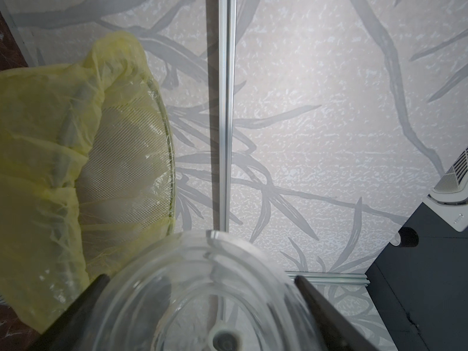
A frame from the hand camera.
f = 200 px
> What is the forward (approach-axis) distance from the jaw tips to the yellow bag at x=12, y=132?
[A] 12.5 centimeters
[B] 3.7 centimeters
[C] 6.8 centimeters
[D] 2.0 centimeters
B
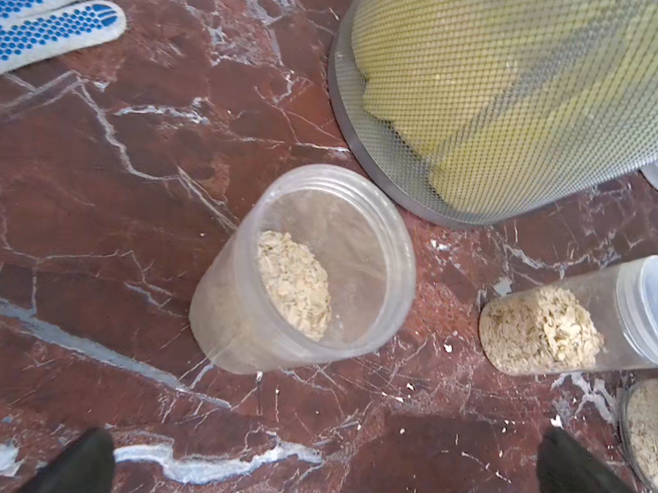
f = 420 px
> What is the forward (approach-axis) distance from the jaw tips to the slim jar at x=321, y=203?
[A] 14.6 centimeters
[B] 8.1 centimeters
B
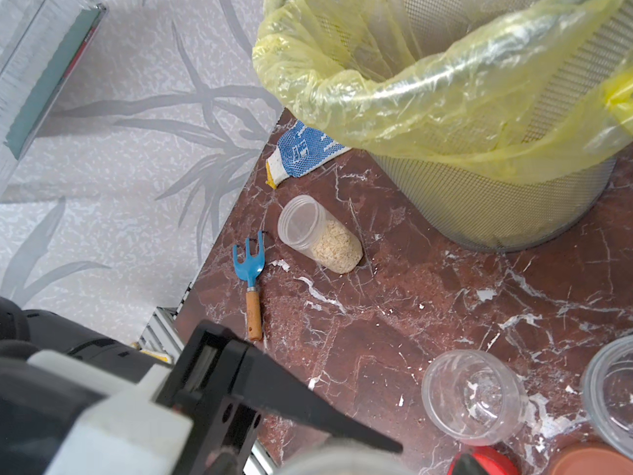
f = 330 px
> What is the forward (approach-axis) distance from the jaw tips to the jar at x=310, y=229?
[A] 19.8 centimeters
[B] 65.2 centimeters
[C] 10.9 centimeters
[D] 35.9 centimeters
D
